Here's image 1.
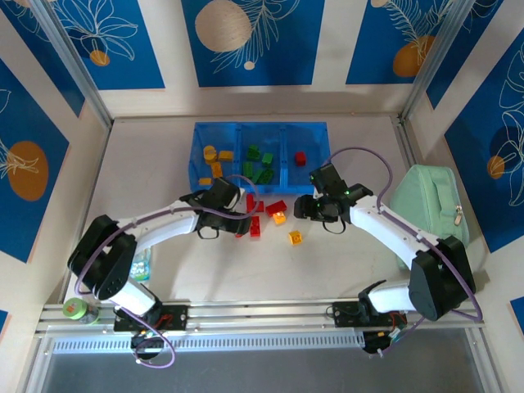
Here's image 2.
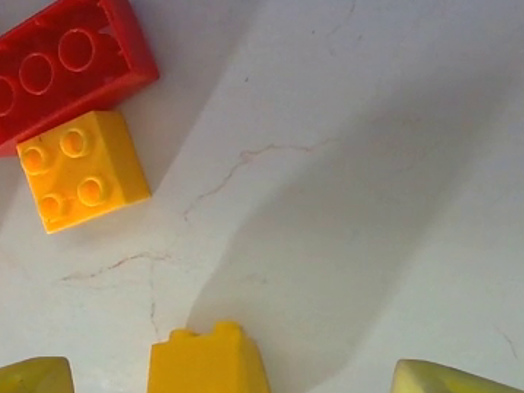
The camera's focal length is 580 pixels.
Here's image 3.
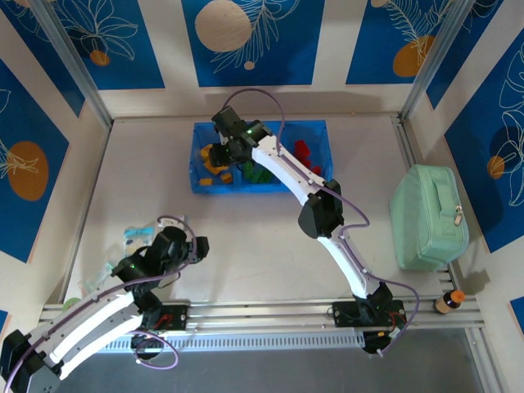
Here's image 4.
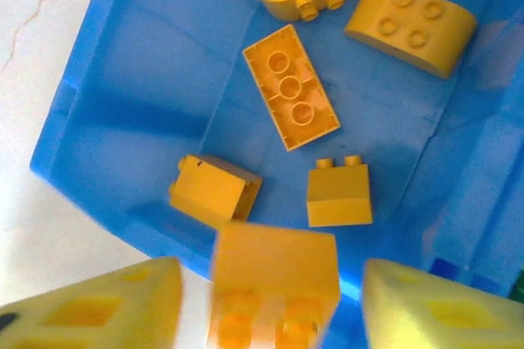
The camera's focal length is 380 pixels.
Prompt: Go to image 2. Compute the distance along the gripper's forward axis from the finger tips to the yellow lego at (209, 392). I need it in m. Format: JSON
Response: {"value_m": 0.05}

